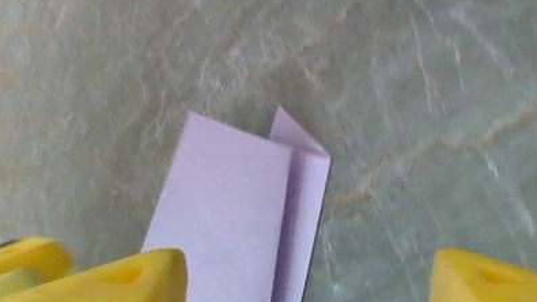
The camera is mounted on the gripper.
**Question:** Please report the left/right offset of the paper @ x=268, y=222 from the gripper.
**Answer:** left by 15 millimeters

**Question:** Would the paper @ x=268, y=222 remain out ahead of the end effector after it moves 160 millimeters forward?
**Answer:** no

